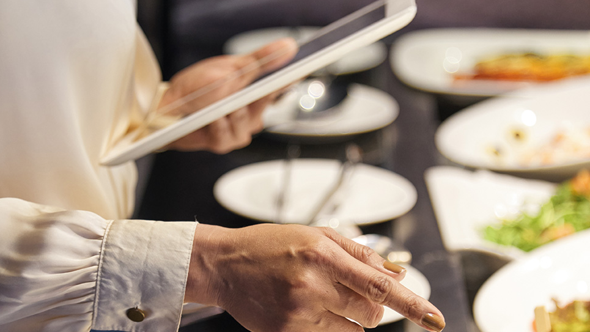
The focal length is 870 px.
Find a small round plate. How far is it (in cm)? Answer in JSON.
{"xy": [312, 188], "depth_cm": 87.4}
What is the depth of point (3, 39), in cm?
54.6
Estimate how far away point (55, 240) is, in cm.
49.4
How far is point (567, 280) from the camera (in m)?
0.735
